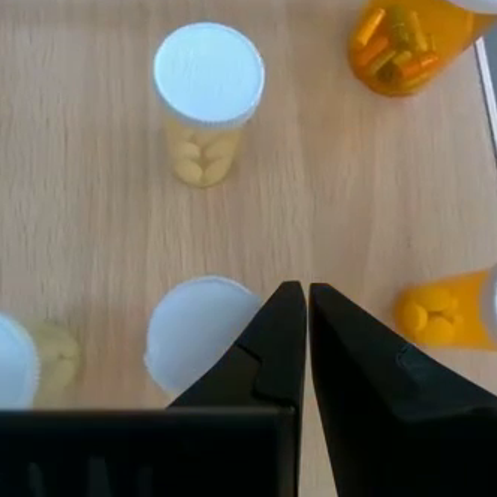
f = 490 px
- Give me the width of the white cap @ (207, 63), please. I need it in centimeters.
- Approximately 2.6 cm
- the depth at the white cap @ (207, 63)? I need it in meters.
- Approximately 0.118 m
